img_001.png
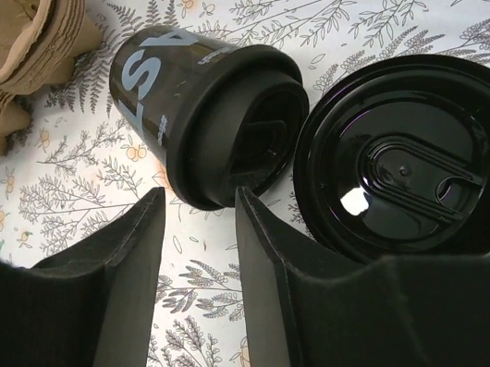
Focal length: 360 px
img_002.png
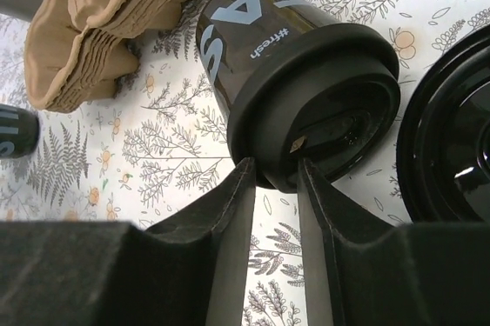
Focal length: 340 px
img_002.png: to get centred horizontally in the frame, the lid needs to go left.
